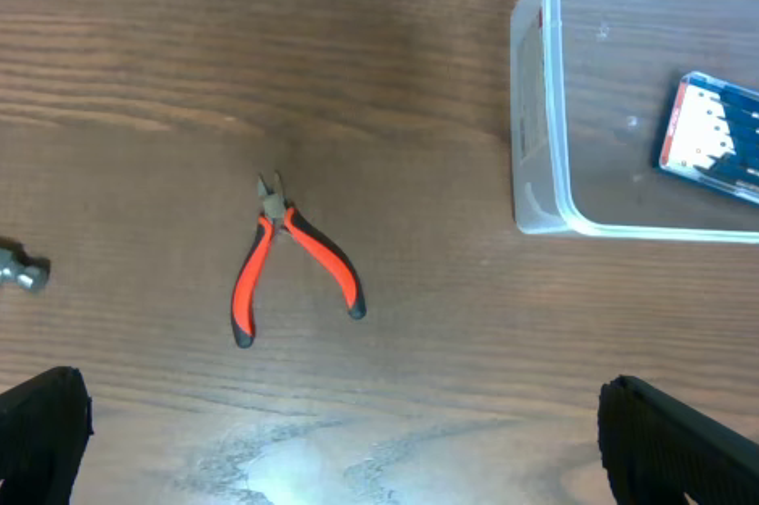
Estimate how far the container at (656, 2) sits to the left or right of the gripper tips. (Unit: metres) Format: JSON Positive means right. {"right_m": 0.225}
How far does the hand have to reach forward to get level with the container, in metres? Format: JSON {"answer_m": 0.336}
